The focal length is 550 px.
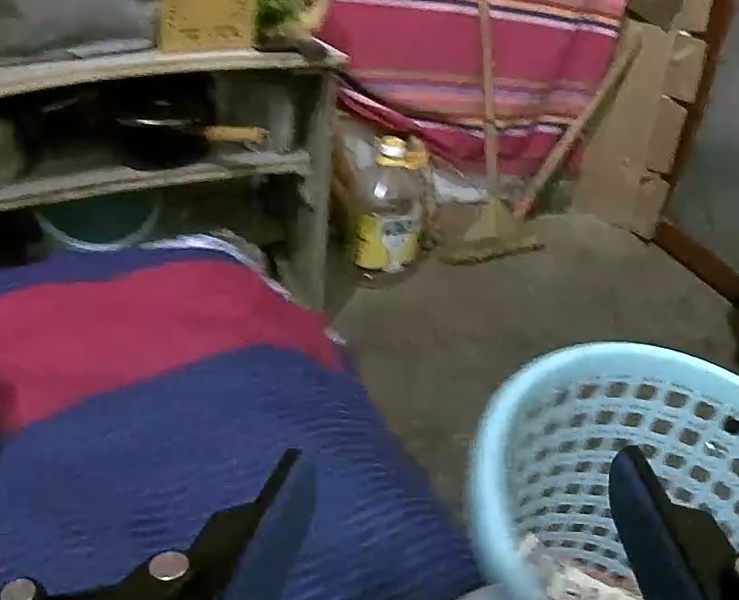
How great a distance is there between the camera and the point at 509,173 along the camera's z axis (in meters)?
1.56

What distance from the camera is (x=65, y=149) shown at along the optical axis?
89.7cm

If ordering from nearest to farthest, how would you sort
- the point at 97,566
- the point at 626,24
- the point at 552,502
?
the point at 97,566 < the point at 552,502 < the point at 626,24

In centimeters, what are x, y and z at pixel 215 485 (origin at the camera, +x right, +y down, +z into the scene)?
(-7.0, 8.0, 22.9)

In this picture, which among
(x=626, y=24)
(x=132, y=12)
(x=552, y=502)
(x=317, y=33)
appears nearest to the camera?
(x=552, y=502)

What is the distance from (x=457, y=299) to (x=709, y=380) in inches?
38.57

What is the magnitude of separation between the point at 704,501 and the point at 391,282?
1.02 meters

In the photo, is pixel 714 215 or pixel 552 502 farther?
pixel 714 215

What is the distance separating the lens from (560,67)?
1449 millimetres

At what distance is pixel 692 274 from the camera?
1533mm

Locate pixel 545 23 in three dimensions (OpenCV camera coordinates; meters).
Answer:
(0.463, -0.783, 1.358)

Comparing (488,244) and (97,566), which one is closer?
(97,566)

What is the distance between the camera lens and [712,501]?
32.9 cm

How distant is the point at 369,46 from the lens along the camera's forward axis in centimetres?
124.6

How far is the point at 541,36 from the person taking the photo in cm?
137.6

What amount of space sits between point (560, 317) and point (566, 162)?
62.3cm

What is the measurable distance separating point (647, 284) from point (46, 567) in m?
1.58

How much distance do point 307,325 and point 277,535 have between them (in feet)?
1.00

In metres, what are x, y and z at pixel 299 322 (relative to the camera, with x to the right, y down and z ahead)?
(-0.048, 0.015, 0.376)

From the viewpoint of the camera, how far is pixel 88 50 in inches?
29.53

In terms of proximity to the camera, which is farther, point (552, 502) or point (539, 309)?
point (539, 309)

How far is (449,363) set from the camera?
111.9 centimetres

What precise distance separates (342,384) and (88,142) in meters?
0.87
